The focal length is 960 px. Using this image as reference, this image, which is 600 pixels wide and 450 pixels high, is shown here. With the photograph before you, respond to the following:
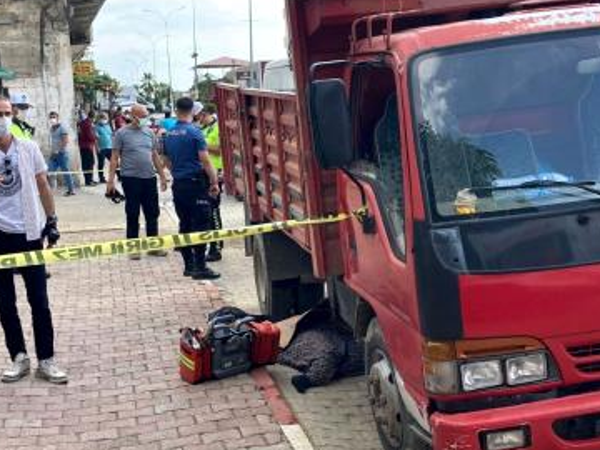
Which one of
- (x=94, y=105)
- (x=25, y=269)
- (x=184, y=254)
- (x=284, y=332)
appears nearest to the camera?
(x=25, y=269)

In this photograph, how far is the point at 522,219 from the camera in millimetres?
3742

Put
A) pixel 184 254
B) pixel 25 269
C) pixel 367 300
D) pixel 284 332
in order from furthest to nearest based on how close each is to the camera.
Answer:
pixel 184 254
pixel 284 332
pixel 25 269
pixel 367 300

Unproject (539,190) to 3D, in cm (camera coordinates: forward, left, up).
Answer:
(384, -96, 14)

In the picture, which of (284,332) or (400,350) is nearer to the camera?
(400,350)

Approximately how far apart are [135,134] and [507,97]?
6.96 metres

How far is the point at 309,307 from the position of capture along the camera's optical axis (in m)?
7.47

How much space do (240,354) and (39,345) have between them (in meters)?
1.37

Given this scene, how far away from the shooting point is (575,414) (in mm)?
3661

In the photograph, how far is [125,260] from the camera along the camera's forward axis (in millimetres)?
11308

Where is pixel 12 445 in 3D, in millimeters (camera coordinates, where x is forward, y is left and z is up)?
(5518, 1620, -1244)

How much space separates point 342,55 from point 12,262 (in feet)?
7.60

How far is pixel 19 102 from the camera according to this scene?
40.7 ft

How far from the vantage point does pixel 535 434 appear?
3659mm

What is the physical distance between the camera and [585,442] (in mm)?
3736

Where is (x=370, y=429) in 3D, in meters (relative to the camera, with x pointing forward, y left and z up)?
(5.44, -0.40, -1.15)

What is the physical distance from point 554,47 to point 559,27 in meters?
0.10

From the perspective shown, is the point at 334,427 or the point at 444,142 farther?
the point at 334,427

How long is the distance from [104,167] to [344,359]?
18279mm

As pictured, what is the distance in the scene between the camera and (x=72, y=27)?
89.6ft

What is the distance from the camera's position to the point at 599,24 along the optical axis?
416 cm

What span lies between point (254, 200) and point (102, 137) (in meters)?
15.6

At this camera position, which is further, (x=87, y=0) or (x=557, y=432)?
(x=87, y=0)
